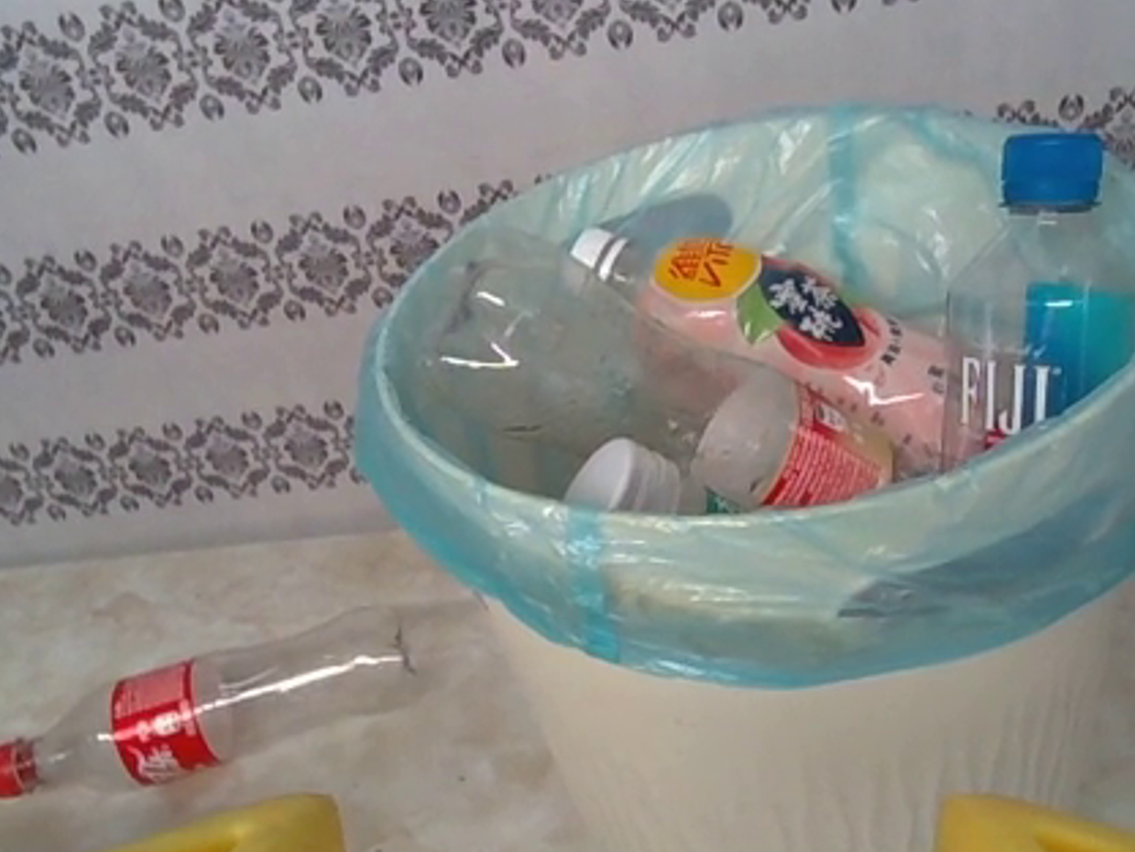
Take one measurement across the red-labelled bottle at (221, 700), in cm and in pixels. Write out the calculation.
Physical size ~ 5.9 cm
Edges: (208, 655), (237, 754)
Apparent size = sqrt((237 - 208)**2 + (754 - 655)**2) = 103 px
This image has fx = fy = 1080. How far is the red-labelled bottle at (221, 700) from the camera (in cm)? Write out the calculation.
Depth = focal length * physical size / apparent size = 1080 * 5.9 / 103 = 61.9 cm
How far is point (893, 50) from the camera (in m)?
0.576
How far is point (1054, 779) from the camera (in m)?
0.377
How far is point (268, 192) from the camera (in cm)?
64.1
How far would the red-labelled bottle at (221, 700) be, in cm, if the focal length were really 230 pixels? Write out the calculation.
Depth = focal length * physical size / apparent size = 230 * 5.9 / 103 = 13.2 cm
